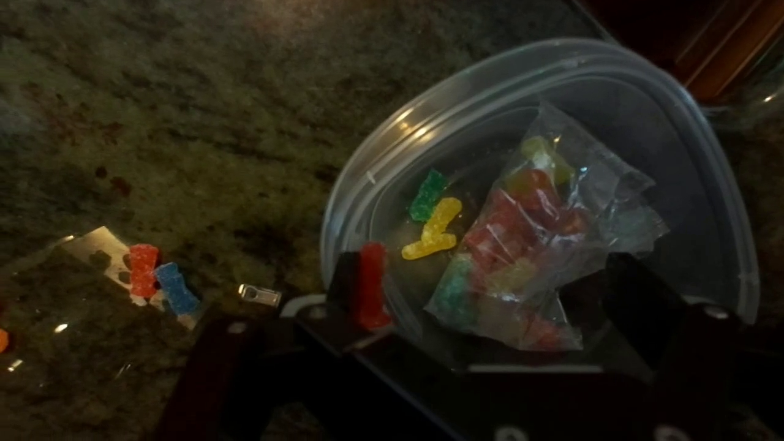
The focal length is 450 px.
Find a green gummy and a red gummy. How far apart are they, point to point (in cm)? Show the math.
Green gummy: pixel (429, 194), depth ≈ 23.4 cm
Red gummy: pixel (143, 272), depth ≈ 23.6 cm
Gap across the image ≈ 15.6 cm
Depth gap = 23.6 - 23.4 = 0.2 cm
Total distance = √(gap across the image² + depth gap²) = √(15.6² + 0.2²) = 15.6 cm
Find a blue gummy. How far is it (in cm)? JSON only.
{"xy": [177, 288], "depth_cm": 24.0}
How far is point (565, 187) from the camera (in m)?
0.205
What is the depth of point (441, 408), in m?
0.075
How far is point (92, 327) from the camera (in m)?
0.247
